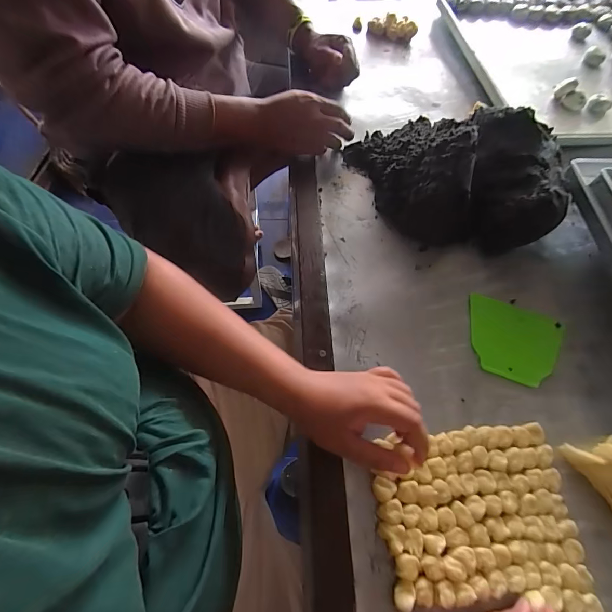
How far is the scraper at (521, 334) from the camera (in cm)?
46.7
